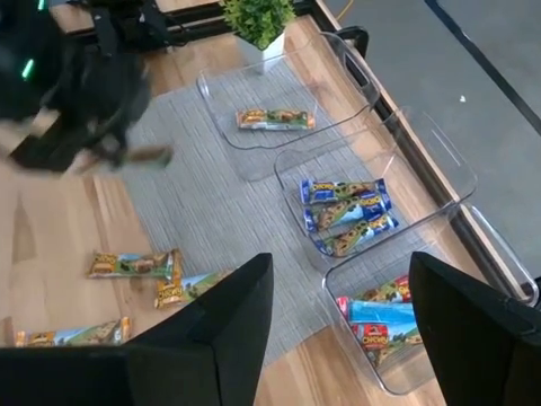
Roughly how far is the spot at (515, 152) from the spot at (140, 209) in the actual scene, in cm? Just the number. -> 184.5
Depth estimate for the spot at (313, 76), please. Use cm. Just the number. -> 72.0
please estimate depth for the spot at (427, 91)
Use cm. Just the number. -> 192.2
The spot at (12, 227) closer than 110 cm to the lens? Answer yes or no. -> yes
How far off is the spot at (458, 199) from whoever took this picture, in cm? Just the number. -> 54.7
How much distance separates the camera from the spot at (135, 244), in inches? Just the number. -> 22.0
